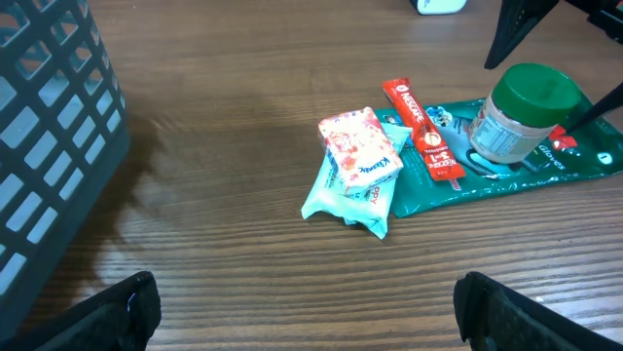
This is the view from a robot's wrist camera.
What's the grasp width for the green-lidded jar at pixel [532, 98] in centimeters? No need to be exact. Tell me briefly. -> Close to 7cm.
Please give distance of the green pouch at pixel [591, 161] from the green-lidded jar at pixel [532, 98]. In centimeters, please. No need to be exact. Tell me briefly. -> Approximately 14cm.
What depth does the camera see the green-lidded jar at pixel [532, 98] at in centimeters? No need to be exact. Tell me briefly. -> I'd estimate 28cm.
